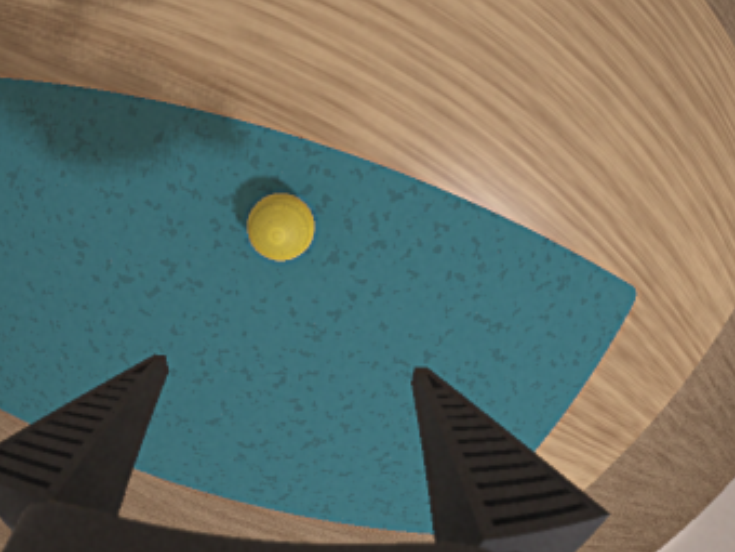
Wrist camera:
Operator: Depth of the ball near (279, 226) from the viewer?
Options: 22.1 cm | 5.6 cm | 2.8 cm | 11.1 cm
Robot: 22.1 cm
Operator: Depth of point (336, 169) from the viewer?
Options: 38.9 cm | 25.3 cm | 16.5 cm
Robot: 25.3 cm
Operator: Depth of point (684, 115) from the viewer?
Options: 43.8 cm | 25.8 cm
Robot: 25.8 cm
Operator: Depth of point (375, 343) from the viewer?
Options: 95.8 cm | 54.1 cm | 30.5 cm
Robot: 30.5 cm
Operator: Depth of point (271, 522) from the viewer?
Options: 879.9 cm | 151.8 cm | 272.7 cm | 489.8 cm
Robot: 151.8 cm
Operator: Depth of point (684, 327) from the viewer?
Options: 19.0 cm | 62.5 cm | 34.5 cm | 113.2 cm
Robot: 34.5 cm
